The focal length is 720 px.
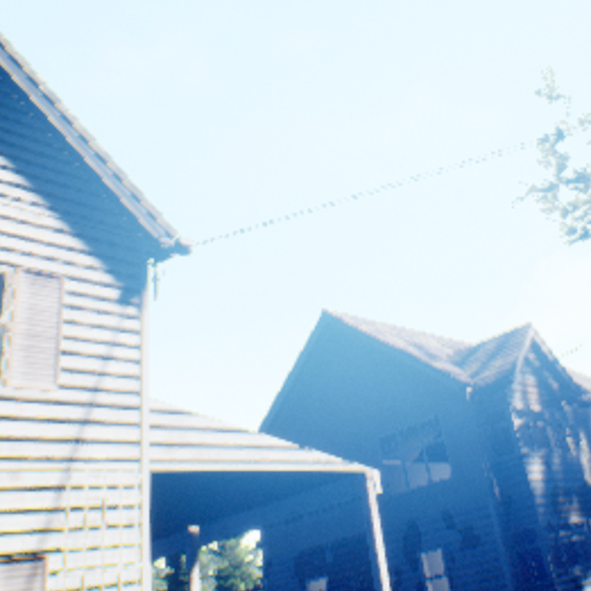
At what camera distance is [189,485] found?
12778 mm

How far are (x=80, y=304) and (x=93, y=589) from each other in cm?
360

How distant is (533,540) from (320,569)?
26.5ft

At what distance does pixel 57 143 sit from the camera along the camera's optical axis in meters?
11.7

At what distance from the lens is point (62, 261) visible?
11093mm

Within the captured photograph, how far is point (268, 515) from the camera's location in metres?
16.2

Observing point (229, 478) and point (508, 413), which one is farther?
point (508, 413)

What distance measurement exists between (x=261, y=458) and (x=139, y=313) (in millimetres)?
3075

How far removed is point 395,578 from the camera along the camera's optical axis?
83.6 ft

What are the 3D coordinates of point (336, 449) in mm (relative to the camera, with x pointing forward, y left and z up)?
(28176, -1729, -5331)

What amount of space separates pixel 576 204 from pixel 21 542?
32980 millimetres

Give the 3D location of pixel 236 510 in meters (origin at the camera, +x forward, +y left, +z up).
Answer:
(16.41, 1.04, -4.21)

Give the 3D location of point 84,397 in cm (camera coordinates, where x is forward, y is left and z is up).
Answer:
(1071, 273, -123)

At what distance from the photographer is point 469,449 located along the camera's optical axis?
24.1 metres

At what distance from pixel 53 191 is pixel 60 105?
1316 mm

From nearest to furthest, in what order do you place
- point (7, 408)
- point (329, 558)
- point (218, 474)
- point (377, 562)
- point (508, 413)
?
point (7, 408) → point (218, 474) → point (377, 562) → point (508, 413) → point (329, 558)

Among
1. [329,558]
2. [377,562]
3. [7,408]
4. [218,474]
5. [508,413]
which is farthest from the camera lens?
[329,558]

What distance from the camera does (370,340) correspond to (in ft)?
89.2

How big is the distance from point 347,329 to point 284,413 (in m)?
4.66

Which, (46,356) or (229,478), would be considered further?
(229,478)

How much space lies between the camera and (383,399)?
88.4 ft

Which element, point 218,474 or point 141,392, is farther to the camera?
point 218,474

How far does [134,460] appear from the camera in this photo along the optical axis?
11.0 m
